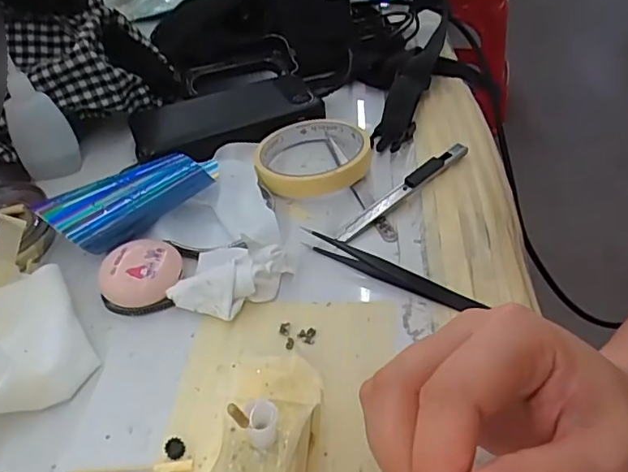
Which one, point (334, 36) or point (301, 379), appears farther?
point (334, 36)

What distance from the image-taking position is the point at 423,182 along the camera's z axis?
38.1cm

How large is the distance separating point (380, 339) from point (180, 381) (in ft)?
0.358

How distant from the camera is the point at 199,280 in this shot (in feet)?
1.011

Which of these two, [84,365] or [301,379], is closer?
[301,379]

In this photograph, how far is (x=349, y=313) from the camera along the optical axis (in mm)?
308

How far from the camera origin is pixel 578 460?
15.4cm

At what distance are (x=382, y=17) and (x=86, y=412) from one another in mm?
493

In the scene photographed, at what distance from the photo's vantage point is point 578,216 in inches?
66.55

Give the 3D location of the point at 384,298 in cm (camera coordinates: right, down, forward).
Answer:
(4.3, 3.8, 32.5)

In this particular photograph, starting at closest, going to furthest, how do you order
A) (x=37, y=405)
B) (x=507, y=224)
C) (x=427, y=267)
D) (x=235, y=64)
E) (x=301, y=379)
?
(x=301, y=379) < (x=37, y=405) < (x=427, y=267) < (x=507, y=224) < (x=235, y=64)

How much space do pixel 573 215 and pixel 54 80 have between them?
1638 mm

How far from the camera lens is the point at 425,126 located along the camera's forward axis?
44.4 centimetres

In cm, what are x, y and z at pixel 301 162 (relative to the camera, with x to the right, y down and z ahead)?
(-1.0, -5.8, 42.6)

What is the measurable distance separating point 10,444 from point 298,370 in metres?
0.148

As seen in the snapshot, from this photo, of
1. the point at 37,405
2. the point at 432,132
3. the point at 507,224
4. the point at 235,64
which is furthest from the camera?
the point at 235,64

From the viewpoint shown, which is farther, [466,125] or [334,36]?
[334,36]

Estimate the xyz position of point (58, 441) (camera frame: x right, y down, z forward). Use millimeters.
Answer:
(-124, 100, 261)

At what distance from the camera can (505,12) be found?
1.742m

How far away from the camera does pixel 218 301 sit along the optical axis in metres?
0.306

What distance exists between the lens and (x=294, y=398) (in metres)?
0.234

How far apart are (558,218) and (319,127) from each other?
1.443 meters
